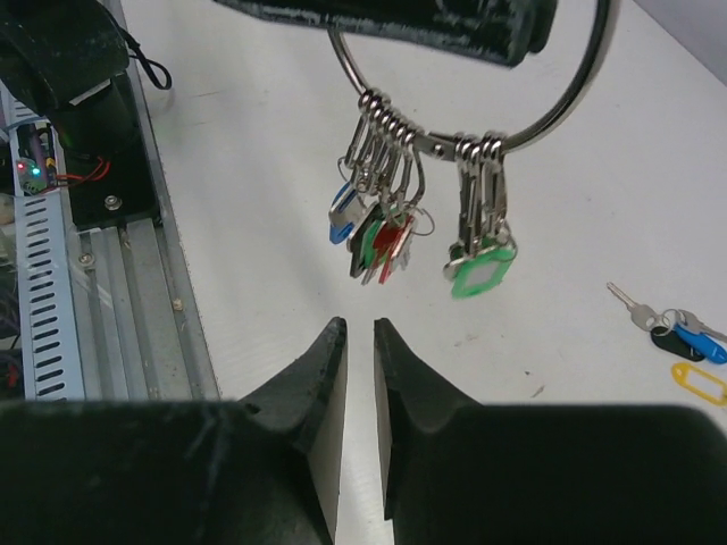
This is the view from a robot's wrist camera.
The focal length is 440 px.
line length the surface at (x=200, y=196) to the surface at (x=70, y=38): 148 mm
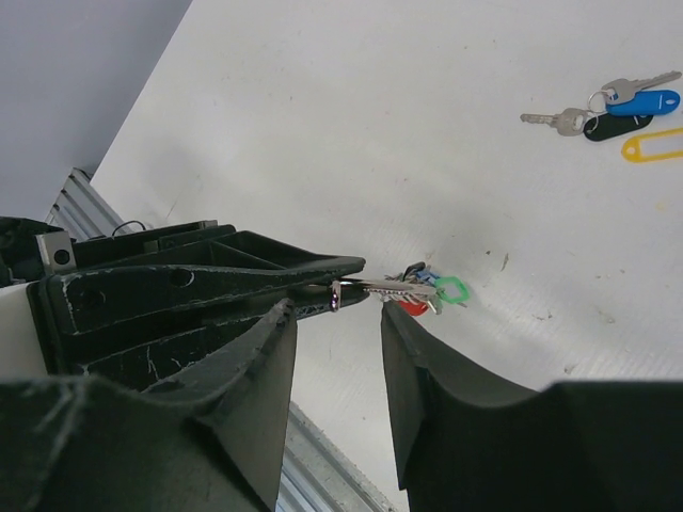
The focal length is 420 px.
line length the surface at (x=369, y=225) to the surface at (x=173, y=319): 278 mm
